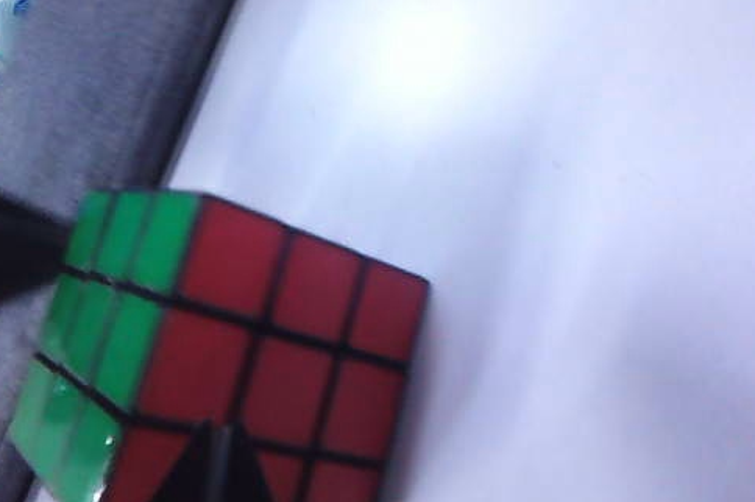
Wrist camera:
end effector to the cube @ [200, 309] axial: 0.025 m
sideways move to the cube @ [200, 309]: 0.006 m to the left
